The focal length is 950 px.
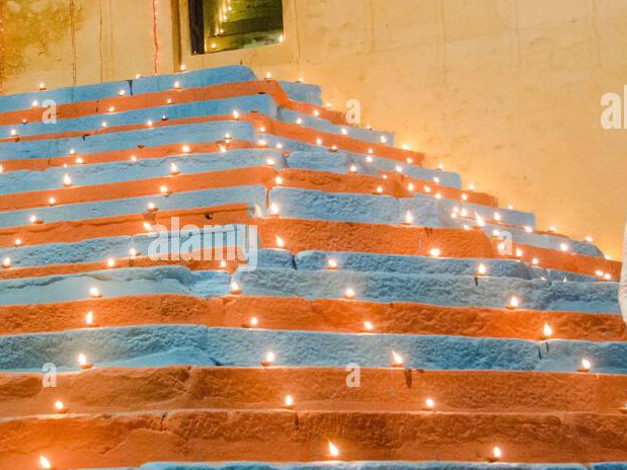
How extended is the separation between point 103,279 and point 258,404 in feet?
3.93

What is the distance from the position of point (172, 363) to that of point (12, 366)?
828mm

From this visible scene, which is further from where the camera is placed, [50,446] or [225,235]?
[225,235]

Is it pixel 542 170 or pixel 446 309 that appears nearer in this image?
pixel 446 309

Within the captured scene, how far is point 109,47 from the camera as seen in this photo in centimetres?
1067

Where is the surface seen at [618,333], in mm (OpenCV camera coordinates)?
(1750, 580, 5738)

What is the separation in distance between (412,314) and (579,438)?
3.69ft

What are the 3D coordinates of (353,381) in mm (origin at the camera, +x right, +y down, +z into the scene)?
(187, 708, 4621)

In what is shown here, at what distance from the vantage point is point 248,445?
13.1 ft

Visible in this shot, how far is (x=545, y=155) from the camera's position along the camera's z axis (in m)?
9.82

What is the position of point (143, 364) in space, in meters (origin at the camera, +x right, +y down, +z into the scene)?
(-0.80, 0.61, 4.42)

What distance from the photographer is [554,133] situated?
32.3 ft

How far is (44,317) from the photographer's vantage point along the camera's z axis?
4.84m

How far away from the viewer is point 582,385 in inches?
196

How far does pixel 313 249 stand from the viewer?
5801 millimetres

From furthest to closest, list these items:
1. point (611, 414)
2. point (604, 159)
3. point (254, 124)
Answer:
point (604, 159), point (254, 124), point (611, 414)

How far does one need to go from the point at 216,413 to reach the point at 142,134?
404 cm

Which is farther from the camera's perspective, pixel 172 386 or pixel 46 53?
pixel 46 53

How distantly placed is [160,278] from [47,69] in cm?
644

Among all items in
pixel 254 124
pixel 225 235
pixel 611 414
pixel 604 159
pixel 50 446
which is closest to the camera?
pixel 50 446

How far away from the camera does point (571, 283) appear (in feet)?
20.5

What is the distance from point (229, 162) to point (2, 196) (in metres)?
1.68

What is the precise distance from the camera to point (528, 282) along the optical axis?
594 centimetres
